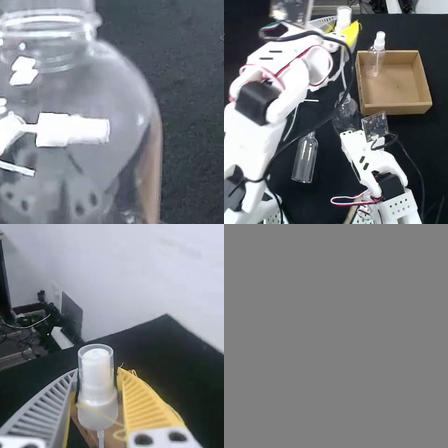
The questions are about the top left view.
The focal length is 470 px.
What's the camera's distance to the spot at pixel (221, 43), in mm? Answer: 375
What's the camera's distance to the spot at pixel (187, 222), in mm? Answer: 252
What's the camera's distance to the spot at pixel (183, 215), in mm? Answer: 255
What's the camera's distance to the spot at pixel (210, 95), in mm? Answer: 328
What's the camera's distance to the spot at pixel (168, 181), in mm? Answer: 272
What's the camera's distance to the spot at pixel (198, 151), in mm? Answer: 289
